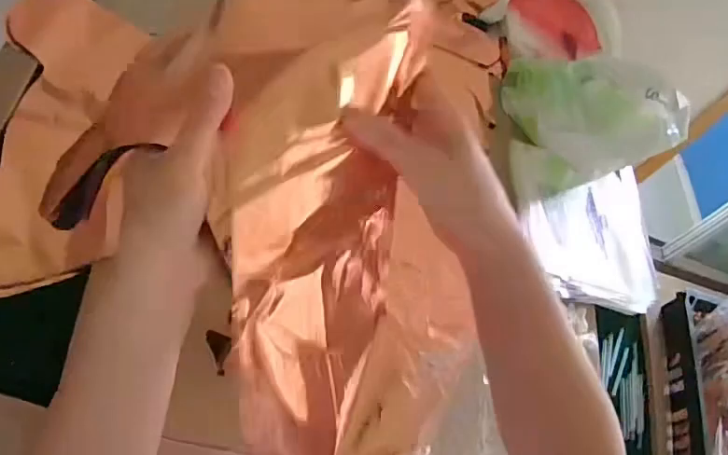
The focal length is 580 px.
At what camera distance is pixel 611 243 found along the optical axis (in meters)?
0.766

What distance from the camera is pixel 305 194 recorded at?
1.057 feet

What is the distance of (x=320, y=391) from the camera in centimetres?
37.0

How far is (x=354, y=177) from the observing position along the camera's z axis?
351 millimetres

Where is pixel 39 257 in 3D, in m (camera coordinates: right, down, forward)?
(-0.281, 0.026, 0.442)

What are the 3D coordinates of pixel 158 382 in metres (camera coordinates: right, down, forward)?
(-0.108, 0.082, 0.283)

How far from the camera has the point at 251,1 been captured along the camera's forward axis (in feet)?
1.100

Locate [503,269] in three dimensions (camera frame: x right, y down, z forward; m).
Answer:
(0.084, 0.025, 0.339)

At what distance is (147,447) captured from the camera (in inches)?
11.31

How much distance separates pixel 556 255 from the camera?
703mm

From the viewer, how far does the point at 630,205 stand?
87.2cm

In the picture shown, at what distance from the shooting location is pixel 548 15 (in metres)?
0.955
